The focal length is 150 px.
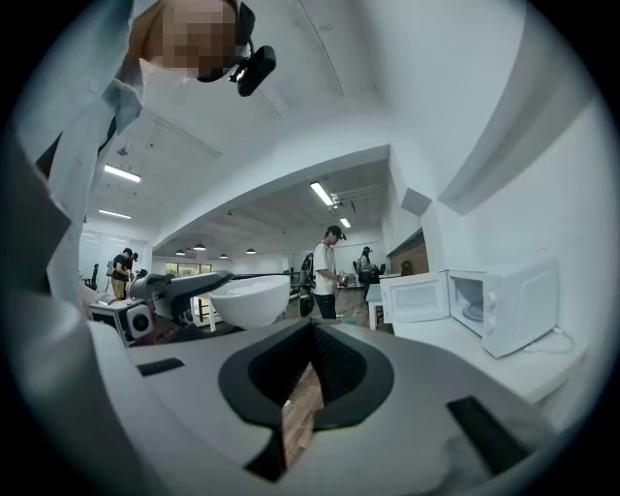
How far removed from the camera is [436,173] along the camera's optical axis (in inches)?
27.84

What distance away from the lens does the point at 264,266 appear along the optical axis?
502.3cm

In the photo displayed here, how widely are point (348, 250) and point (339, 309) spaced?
237.4 centimetres

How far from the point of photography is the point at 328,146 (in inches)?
51.16

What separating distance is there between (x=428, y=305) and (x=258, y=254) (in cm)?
519.4

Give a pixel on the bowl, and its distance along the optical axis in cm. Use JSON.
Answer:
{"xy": [249, 298], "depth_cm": 12.6}

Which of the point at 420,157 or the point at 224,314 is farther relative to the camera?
the point at 420,157

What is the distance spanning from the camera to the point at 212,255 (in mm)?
5259

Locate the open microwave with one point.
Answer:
[504, 300]

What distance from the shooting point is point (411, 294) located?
634mm

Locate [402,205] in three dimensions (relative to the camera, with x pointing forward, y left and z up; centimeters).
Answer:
(118.4, -83.0, 36.0)

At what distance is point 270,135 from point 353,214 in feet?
11.72

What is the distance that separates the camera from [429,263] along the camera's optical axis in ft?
3.41

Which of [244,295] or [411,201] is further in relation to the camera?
[411,201]

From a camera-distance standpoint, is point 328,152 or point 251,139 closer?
point 328,152

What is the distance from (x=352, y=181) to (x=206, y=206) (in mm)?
2949

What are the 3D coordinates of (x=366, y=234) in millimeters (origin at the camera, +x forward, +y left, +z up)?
(5160, -2030, 386)

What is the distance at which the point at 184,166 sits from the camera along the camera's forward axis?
2.32m

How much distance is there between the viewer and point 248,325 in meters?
0.14
